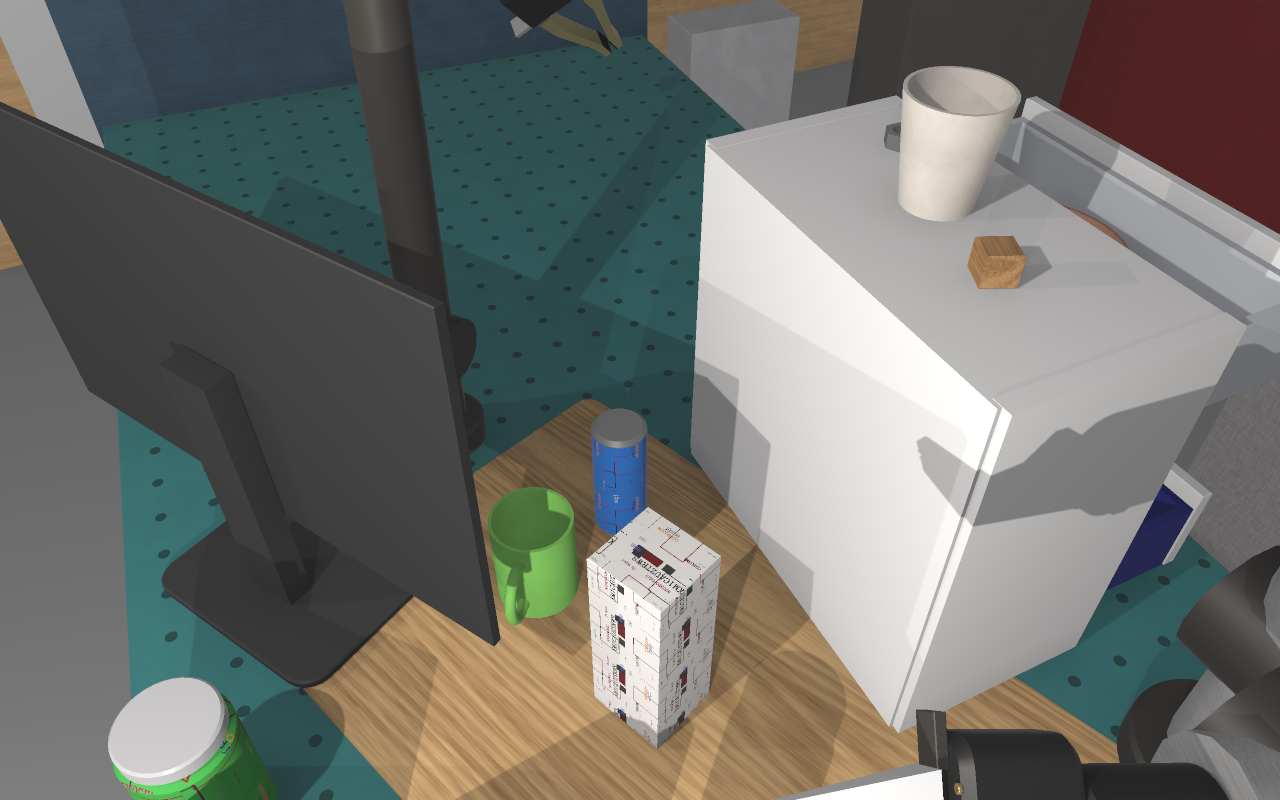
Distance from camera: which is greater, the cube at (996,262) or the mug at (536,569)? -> The mug
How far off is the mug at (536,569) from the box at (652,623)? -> 7.5 in
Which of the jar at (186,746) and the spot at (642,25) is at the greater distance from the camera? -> The spot at (642,25)
